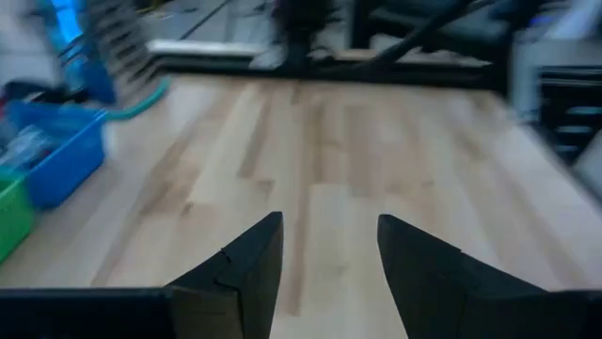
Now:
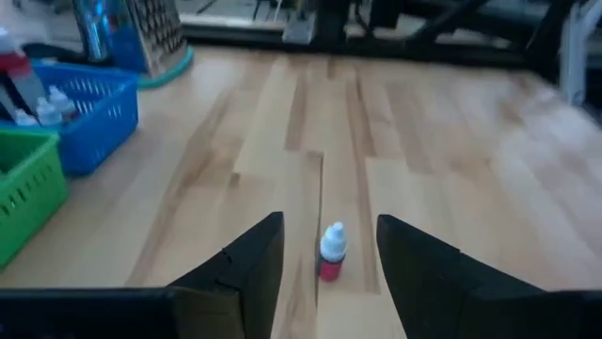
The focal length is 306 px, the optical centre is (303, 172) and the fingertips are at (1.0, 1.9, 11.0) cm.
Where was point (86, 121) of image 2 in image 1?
[51, 160]
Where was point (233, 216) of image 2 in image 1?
[183, 243]
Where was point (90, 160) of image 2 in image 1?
[57, 194]
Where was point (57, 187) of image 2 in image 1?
[21, 222]
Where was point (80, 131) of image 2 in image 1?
[43, 170]
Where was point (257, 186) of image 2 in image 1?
[208, 214]
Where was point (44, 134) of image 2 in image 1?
[12, 172]
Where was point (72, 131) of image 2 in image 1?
[35, 171]
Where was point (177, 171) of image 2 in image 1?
[136, 202]
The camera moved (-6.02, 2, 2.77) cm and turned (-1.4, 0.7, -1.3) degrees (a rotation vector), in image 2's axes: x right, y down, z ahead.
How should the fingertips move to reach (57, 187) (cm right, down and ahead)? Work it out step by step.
Same point in image 1: (21, 222)
Lens distortion: small
Corrected for the turn = (21, 222) rotated by (1.4, -0.7, 1.3) degrees = (14, 208)
Parallax in x = 14 - 57 = -43 px
Pixels from centre = 14 - 303 = -289 px
Depth = (focal length · move right - pixels from centre · move ahead) / parallax = (306 · (-6.02) - (-289) · 2.77) / (-43) = (-1842.12 - (-800.53)) / (-43) = -1041.59 / (-43) = 24.2 cm
Right of the camera ≈ -19.7 cm
Down from the camera ≈ 1.2 cm
From the fingertips = (right, down, depth) - fingertips = (-19.7, 1.2, 24.2) - (1.0, 1.9, 11.0) = (-20.7, -0.7, 13.2) cm
Would the fingertips close on that exact spot? no
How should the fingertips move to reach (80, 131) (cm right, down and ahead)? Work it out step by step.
Same point in image 1: (43, 170)
Lens distortion: small
Corrected for the turn = (43, 170) rotated by (1.4, -0.7, 1.3) degrees = (37, 156)
Parallax in x = 37 - 80 = -43 px
Pixels from centre = 37 - 303 = -266 px
Depth = (focal length · move right - pixels from centre · move ahead) / parallax = (306 · (-6.02) - (-266) · 2.77) / (-43) = (-1842.12 - (-736.82)) / (-43) = -1105.3 / (-43) = 25.7 cm
Right of the camera ≈ -19.1 cm
Down from the camera ≈ -3.5 cm
From the fingertips = (right, down, depth) - fingertips = (-19.1, -3.5, 25.7) - (1.0, 1.9, 11.0) = (-20.1, -5.4, 14.7) cm
Would the fingertips close on that exact spot? no
